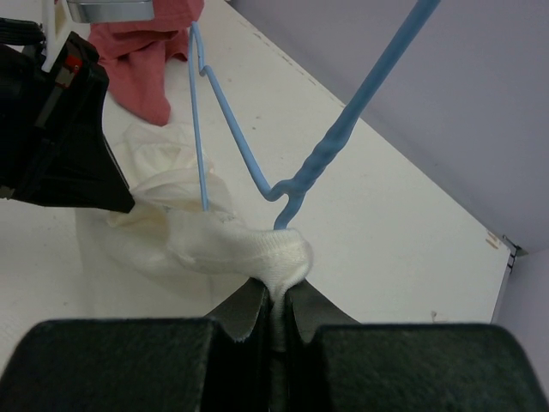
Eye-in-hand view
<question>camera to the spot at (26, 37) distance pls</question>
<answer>approx. 165 mm</answer>
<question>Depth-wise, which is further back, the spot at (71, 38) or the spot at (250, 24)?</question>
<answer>the spot at (250, 24)</answer>
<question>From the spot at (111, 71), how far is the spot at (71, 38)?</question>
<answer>approx. 380 mm</answer>
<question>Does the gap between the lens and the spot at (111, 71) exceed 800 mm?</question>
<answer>no</answer>
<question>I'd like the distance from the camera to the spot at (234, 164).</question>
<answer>approx. 538 mm</answer>
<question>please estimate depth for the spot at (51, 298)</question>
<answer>approx. 376 mm</answer>
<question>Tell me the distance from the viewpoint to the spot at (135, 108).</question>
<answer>approx. 505 mm</answer>
